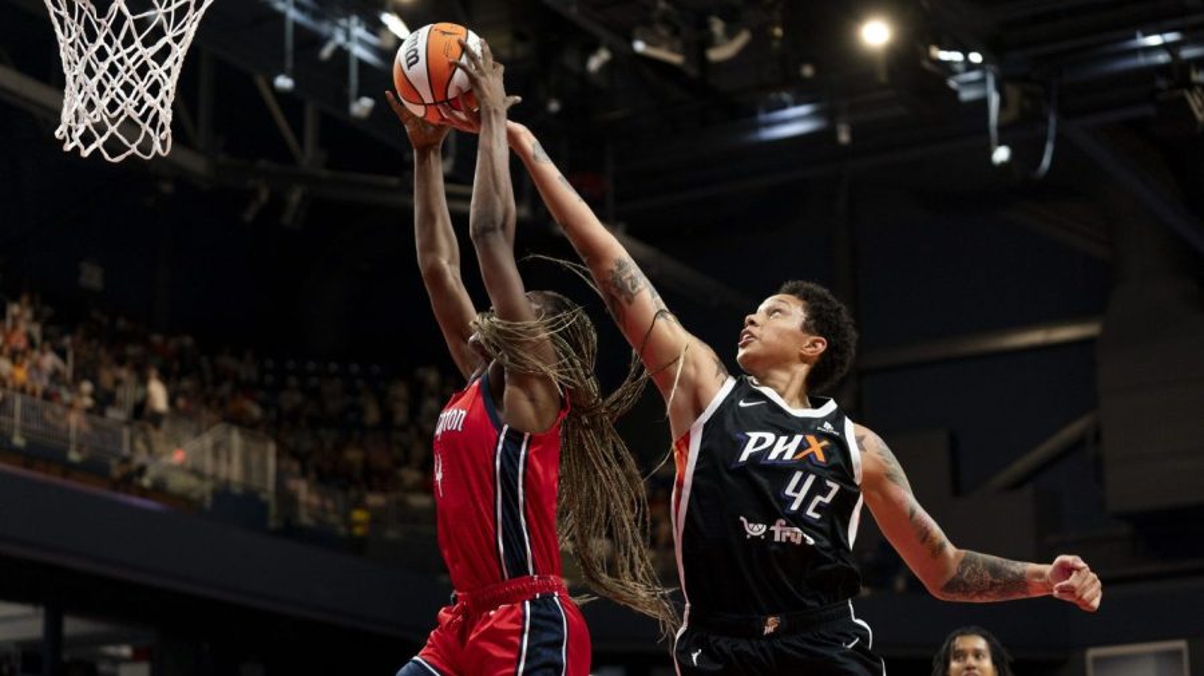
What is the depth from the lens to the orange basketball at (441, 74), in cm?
551.6
